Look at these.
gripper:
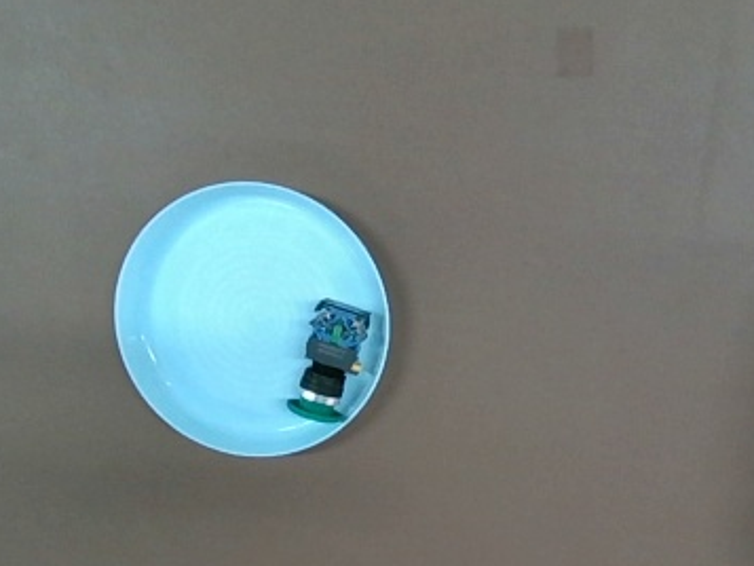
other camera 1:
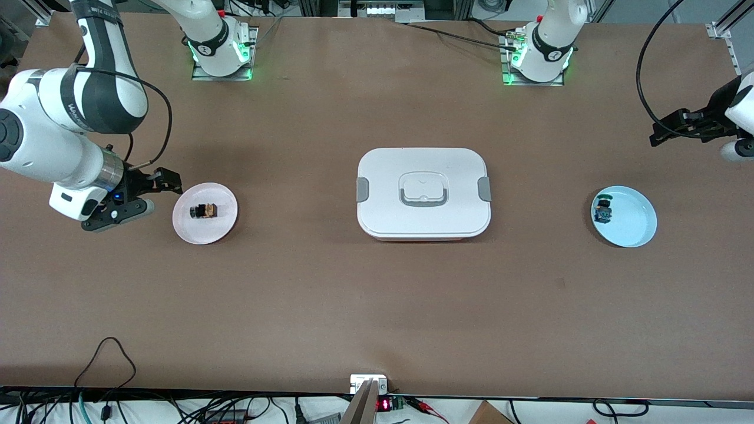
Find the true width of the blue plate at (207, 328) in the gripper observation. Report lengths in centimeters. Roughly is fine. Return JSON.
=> {"result_cm": 18}
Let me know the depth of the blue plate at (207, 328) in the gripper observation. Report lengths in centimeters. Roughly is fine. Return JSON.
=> {"result_cm": 56}
